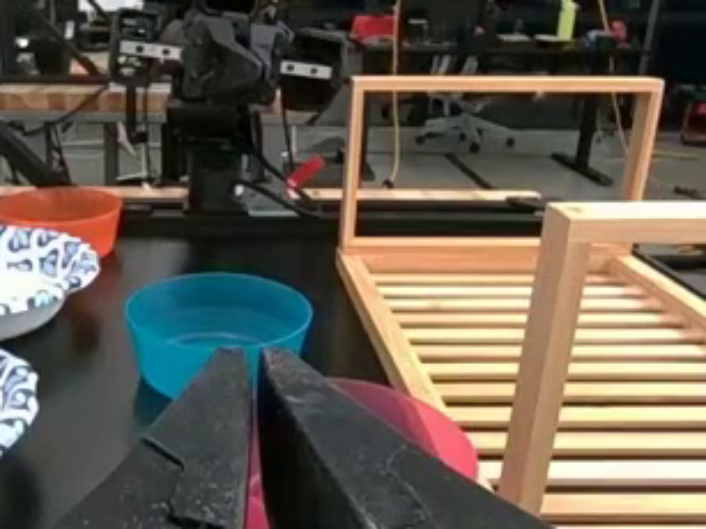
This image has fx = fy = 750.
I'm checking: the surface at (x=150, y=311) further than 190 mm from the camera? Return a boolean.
true
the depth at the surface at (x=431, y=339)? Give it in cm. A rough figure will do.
52 cm
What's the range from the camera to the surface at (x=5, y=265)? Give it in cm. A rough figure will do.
56 cm
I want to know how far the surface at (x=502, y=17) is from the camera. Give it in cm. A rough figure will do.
356 cm
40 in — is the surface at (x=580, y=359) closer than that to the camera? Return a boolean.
true
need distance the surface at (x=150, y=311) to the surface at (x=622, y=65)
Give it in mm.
3720 mm
